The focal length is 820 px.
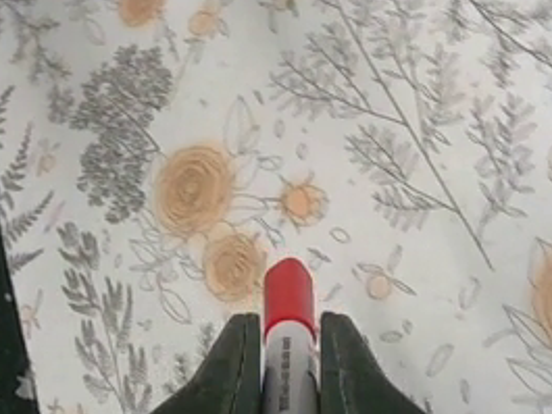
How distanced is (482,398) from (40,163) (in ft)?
0.796

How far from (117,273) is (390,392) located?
26.6 centimetres

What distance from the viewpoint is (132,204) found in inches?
14.31

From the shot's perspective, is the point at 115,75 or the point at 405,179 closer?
the point at 405,179

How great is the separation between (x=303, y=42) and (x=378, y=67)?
0.124 feet

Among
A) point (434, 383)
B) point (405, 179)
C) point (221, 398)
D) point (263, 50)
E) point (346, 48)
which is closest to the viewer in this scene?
point (221, 398)

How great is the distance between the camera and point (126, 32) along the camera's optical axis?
39.3 cm

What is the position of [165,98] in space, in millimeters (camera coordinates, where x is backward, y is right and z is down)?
(-369, -49, -48)

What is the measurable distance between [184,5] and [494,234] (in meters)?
0.185

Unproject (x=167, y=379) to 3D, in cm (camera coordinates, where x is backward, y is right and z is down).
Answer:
(-33.0, -4.3, 7.0)

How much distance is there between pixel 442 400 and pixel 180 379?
0.110 m

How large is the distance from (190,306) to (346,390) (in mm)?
232

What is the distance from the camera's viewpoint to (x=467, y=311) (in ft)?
0.895

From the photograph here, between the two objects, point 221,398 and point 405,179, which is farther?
point 405,179

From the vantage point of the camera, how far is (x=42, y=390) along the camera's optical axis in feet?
1.195

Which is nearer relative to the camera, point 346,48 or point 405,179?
point 405,179

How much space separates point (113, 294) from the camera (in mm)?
357

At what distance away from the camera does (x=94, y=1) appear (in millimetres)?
410

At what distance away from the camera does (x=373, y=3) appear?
0.323m

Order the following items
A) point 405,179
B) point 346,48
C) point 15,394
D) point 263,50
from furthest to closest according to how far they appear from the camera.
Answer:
point 15,394 → point 263,50 → point 346,48 → point 405,179

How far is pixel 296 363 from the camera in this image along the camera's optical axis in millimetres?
126

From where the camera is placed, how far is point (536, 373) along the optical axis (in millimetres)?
256

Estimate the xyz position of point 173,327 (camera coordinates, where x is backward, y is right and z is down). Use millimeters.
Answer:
(-335, -41, 49)
